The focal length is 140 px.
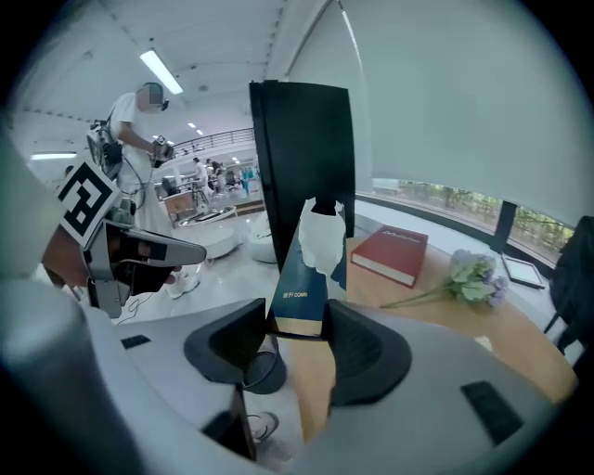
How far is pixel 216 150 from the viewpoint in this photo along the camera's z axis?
4455 millimetres

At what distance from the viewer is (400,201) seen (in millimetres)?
896

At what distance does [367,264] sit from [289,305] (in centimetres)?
30.3

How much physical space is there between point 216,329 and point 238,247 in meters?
1.614

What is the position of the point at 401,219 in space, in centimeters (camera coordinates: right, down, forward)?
(64.9, -8.9, 75.2)

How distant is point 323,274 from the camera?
10.1cm

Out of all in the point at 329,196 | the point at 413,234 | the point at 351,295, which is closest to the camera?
the point at 351,295

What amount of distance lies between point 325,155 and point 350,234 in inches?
14.80

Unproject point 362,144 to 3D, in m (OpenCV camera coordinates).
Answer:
(0.491, -0.666, 0.888)

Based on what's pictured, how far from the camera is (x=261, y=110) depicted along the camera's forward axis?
38.2 centimetres

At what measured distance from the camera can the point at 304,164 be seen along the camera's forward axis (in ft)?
1.606

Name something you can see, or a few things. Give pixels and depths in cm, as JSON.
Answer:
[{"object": "dark blue carton", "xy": [302, 278], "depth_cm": 10.0}, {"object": "red book", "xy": [394, 253], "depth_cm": 32.1}]

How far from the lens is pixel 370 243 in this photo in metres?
0.382

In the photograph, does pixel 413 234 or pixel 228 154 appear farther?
pixel 228 154

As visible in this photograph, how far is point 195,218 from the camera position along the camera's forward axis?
3.961 ft

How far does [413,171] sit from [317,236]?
0.861m

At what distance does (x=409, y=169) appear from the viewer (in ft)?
2.047

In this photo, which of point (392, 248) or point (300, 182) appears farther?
point (300, 182)
